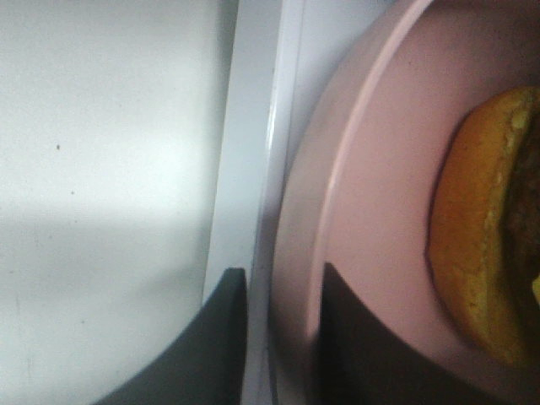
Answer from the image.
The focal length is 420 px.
**Question:** Where along the depth axis is the pink plate at (371, 170), counting from the camera, in centimeters? Answer in a sentence.
**Answer:** Measured from the camera, the pink plate at (371, 170) is 13.9 centimetres away.

**Question:** how far away is the point at (467, 269) from the pink plate at (371, 170)
Report lengths in centimeters. Answer in a sentence.
**Answer:** A straight line from the pink plate at (371, 170) to the point at (467, 269) would be 4.4 centimetres long.

**Question:** Is the point at (467, 269) in front of the point at (371, 332), as seen from the camera?
**Answer:** no

**Question:** How far does the camera sit from the point at (497, 202), in centimeters? Answer in a sentence.
**Answer:** The range from the camera to the point at (497, 202) is 13.0 centimetres.

**Question:** Give an estimate of the distance between the point at (371, 332) and the point at (439, 104). Report lengths in centimeters. Answer in a sentence.
**Answer:** The estimated distance from the point at (439, 104) to the point at (371, 332) is 9.3 centimetres.

